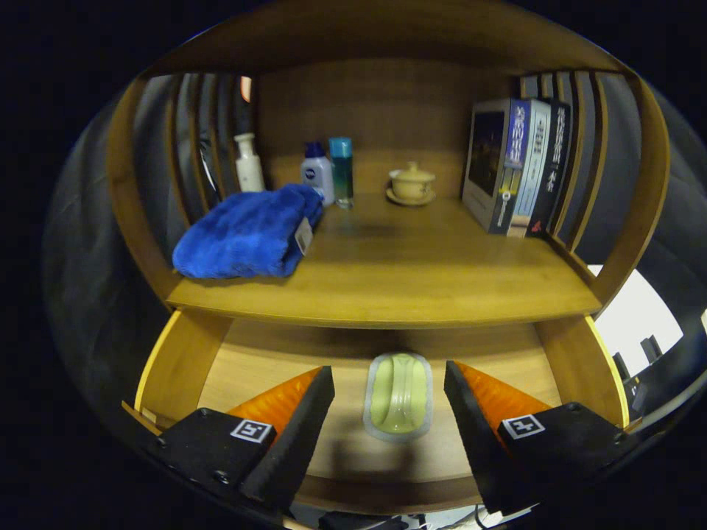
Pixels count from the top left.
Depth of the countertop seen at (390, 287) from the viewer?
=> Depth: 0.249 m.
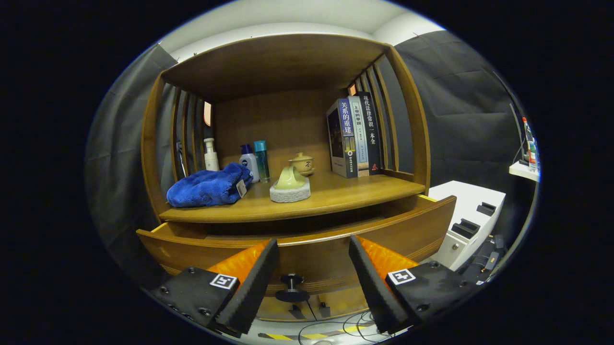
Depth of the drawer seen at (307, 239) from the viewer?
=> Depth: 0.139 m.
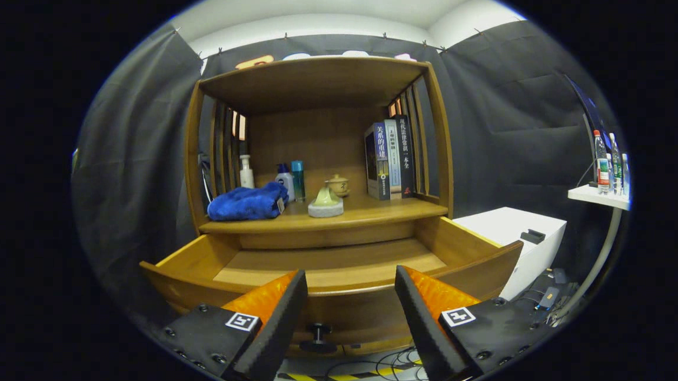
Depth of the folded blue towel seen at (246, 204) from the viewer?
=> Depth: 0.388 m.
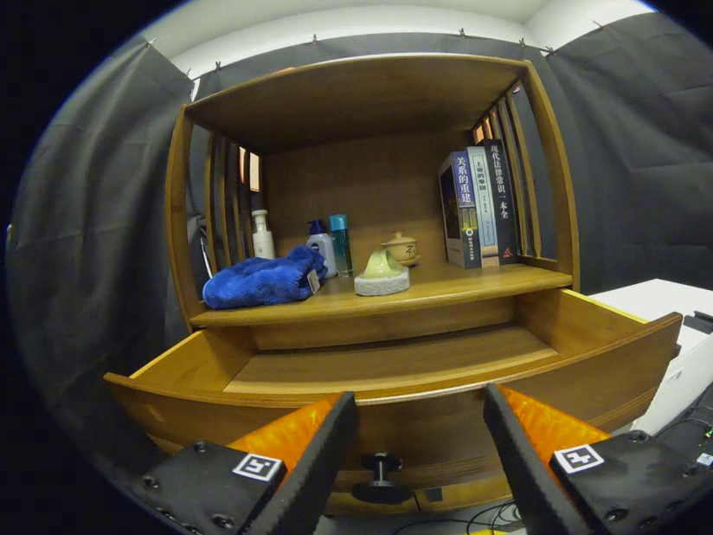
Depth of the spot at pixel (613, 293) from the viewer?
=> Depth: 0.504 m.
